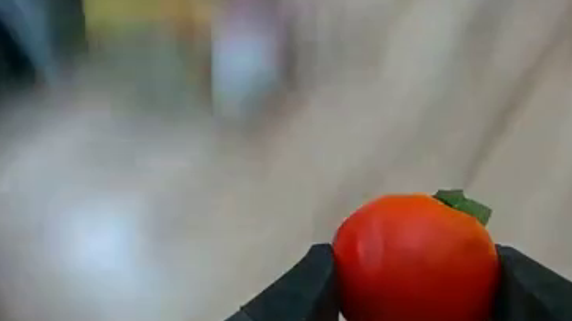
[request] How far does the camera sit from the surface at <375, 134>? Tell me briefly.
[reply] 0.315 meters from the camera.
[request] Is the surface at <175, 302> further away from the camera than the surface at <451, 238>?
[reply] Yes.
[request] Tell me how far it is between the surface at <423, 299> and the surface at <451, 238>. Tell me briefly.
[reply] It's about 0.012 meters.
[request] How far from the camera would you say the surface at <216, 38> is? Tell me briefly.
[reply] Looks like 0.389 meters.
[request] Estimate, in the real 3D scene, the distance from the surface at <262, 307> to the surface at <175, 302>. Tell me briefly.
[reply] They're about 0.214 meters apart.
[request] What's the range from the camera to the surface at <423, 299>? Tell me briefly.
[reply] Around 0.086 meters.
[request] camera distance: the surface at <262, 307> less than the surface at <245, 14>?
[reply] Yes.
